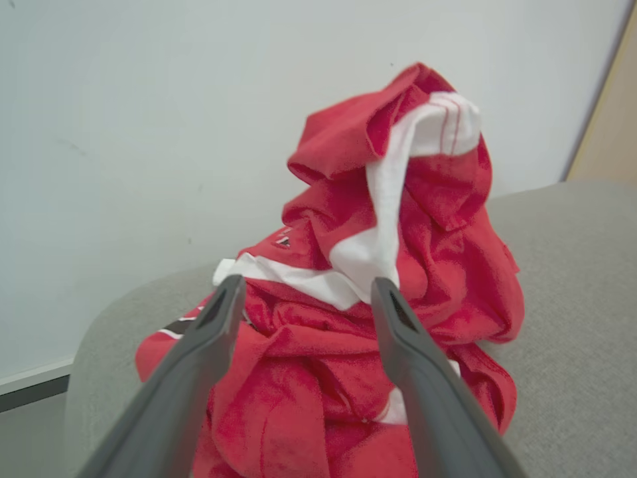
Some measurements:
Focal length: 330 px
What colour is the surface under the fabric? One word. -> grey
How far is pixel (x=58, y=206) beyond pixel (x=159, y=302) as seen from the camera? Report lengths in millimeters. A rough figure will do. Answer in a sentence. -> The camera's distance to pixel (x=58, y=206) is greater than its distance to pixel (x=159, y=302) by 145 mm.
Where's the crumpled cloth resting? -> on the grey surface
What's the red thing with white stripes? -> a crumpled piece of fabric
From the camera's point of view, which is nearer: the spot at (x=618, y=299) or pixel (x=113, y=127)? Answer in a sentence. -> Of pixel (x=113, y=127) and the spot at (x=618, y=299), the one nearer the lens is the spot at (x=618, y=299).
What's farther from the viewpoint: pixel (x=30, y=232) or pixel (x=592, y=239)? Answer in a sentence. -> As for pixel (x=30, y=232) and pixel (x=592, y=239), the farther away is pixel (x=30, y=232).
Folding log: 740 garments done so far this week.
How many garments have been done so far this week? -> 740 garments have been done so far this week.
